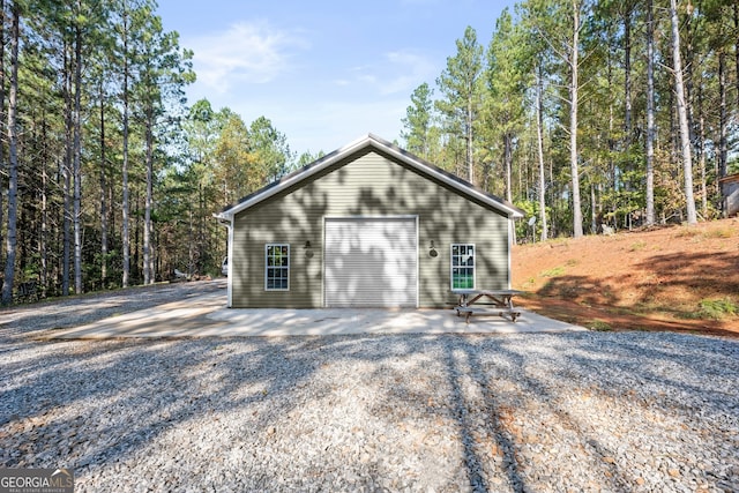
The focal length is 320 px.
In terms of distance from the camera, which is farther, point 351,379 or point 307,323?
point 307,323

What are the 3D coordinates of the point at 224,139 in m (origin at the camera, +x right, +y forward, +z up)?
(-13.39, 29.20, 9.92)

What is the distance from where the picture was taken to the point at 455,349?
5.76 metres

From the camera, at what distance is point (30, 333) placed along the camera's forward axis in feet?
24.1

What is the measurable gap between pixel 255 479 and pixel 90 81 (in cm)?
2441

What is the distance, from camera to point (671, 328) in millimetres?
7258

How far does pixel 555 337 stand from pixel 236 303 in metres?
9.23

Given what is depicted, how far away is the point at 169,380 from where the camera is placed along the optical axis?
14.6 ft

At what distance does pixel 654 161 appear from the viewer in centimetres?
1894

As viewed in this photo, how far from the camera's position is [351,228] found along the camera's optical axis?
35.4ft

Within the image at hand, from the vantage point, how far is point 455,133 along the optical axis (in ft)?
88.6

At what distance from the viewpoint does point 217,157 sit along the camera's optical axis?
96.9ft

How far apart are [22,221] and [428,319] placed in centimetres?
2925

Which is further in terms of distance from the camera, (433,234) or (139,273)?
(139,273)

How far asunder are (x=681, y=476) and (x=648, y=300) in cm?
1006

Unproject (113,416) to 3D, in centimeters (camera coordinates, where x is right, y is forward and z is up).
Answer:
(-284, 350, -188)

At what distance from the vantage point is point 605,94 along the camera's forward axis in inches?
899

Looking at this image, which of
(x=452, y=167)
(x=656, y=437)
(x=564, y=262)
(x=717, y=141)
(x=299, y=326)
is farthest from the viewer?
(x=452, y=167)

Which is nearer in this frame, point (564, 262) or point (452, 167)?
point (564, 262)

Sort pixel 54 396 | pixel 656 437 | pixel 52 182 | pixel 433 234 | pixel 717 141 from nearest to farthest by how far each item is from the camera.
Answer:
pixel 656 437, pixel 54 396, pixel 433 234, pixel 52 182, pixel 717 141

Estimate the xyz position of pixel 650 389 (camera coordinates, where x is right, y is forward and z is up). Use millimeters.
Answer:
(3496, 3930, -1780)

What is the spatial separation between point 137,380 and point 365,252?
7231 millimetres

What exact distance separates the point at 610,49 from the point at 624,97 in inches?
232
